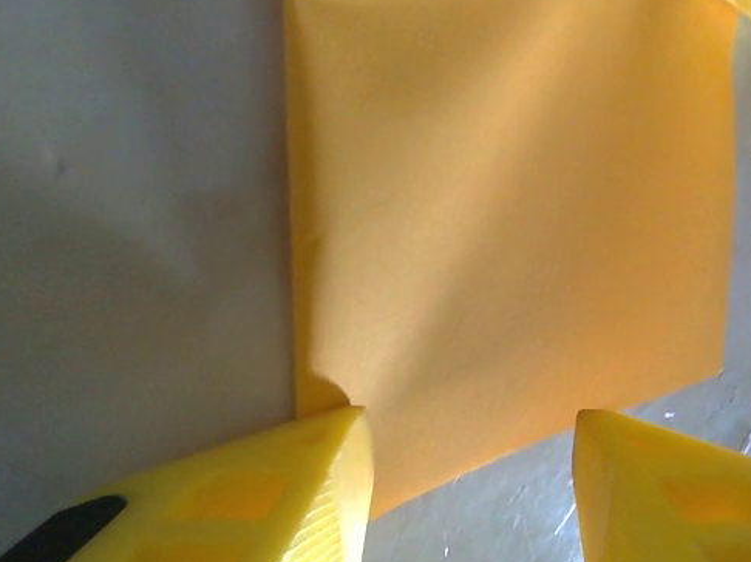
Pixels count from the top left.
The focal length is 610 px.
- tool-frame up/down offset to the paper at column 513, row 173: up: 3.4 cm
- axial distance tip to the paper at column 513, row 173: 2.4 cm
